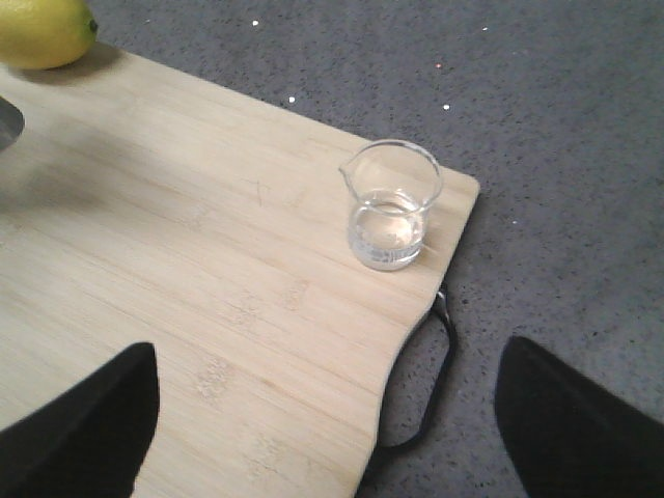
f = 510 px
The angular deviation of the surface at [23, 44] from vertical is 9°.
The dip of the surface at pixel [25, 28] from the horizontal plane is 61°.
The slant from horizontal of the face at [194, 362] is 0°.
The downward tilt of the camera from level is 58°.
